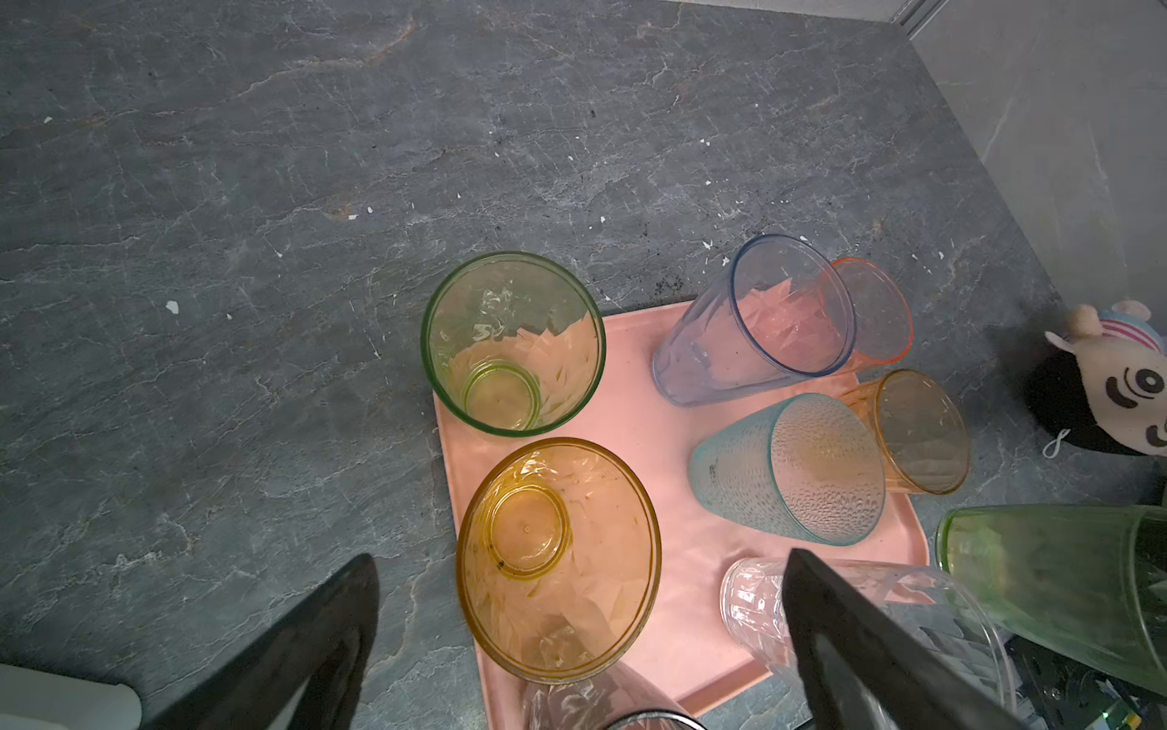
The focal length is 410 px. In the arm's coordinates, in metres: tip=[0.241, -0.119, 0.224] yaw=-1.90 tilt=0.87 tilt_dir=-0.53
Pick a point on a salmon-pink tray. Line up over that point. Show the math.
Salmon-pink tray: pixel (687, 655)
Where the gripper would land: (509, 541)
Gap right in the picture ≈ 0.131 m
Gap up in the picture ≈ -0.071 m
Picture right, in the arm's axes = (cos(yaw), sin(yaw)) = (cos(-1.90), sin(-1.90)) = (-0.323, -0.946)
Picture up, in the arm's axes = (-sin(yaw), cos(yaw)) = (0.946, -0.323)
Move = gap right · picture right + gap up · picture up = 0.131 · (-0.323, -0.946) + (-0.071) · (0.946, -0.323) = (-0.109, -0.101) m
Goal = tip + move = (0.241, -0.119) + (-0.109, -0.101) = (0.132, -0.220) m
Length of the move = √((-0.109)² + (-0.101)²) = 0.149 m
Already lined up (within 0.02 m)? 0.149 ≥ 0.02, so no
